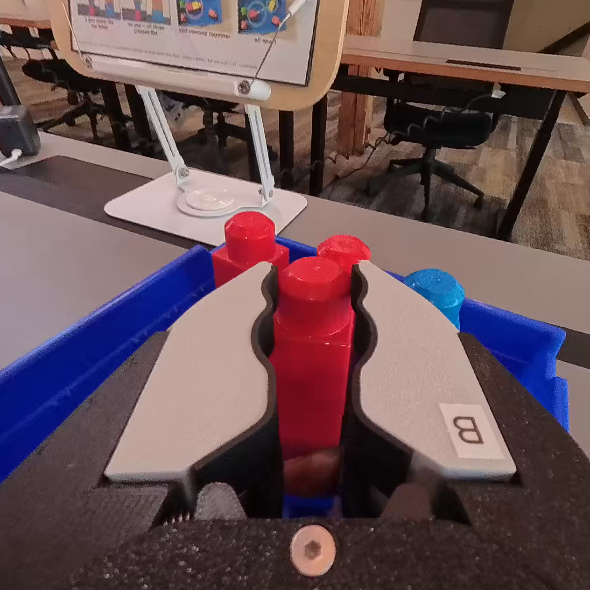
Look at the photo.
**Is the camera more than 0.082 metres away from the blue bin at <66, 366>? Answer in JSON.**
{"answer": true}

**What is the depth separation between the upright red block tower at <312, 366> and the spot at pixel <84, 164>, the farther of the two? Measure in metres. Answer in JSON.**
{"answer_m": 0.467}

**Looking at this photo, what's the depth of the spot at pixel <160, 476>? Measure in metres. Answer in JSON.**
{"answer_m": 0.064}

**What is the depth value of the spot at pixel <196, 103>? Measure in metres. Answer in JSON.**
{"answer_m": 1.961}

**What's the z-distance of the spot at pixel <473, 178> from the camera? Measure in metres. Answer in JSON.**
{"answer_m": 2.419}

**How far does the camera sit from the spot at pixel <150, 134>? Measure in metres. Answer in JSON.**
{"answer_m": 2.521}

